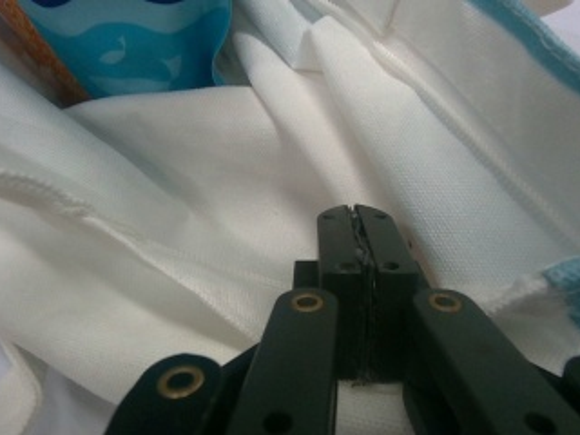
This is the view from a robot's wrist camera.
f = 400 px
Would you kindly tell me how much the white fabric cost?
Sorry, the photo can't show its price.
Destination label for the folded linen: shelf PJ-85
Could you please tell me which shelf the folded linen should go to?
Shelf PJ-85.
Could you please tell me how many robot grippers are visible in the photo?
There is one gripper visible.
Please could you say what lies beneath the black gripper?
White fabric lies beneath the gripper.
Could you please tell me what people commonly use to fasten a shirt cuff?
A button or a cufflink.
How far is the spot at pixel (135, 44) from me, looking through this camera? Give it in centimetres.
14.4
